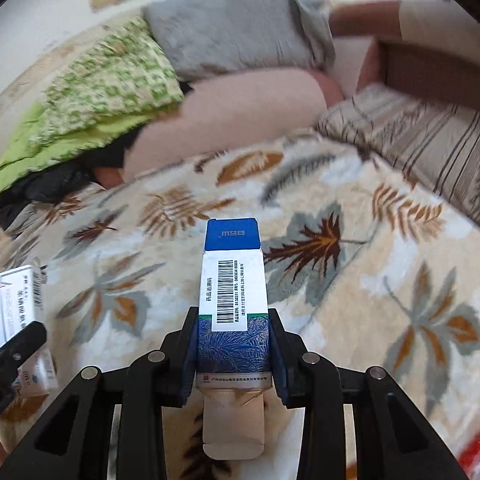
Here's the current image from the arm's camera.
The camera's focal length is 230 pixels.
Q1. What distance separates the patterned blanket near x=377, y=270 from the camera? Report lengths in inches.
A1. 8.2

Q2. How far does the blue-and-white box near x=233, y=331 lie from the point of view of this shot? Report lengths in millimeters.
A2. 103

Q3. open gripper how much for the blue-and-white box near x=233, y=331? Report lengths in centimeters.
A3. 3.4

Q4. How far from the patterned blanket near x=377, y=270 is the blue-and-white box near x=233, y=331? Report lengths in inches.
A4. 7.5

